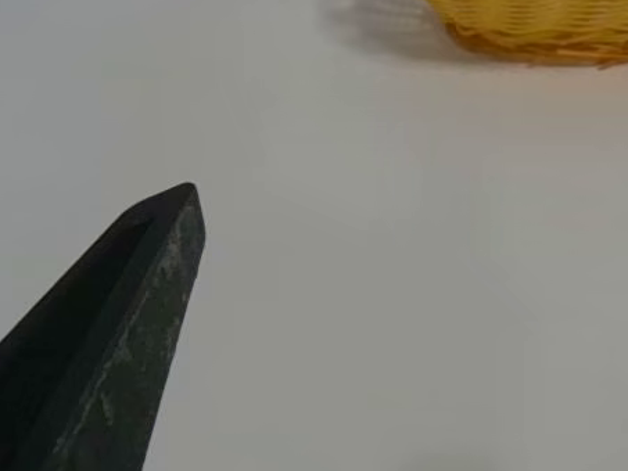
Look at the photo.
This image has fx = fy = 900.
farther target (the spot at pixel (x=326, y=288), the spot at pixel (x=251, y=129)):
the spot at pixel (x=251, y=129)
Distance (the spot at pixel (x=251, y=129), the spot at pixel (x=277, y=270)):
8 centimeters
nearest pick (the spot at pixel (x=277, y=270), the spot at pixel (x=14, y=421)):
the spot at pixel (x=14, y=421)
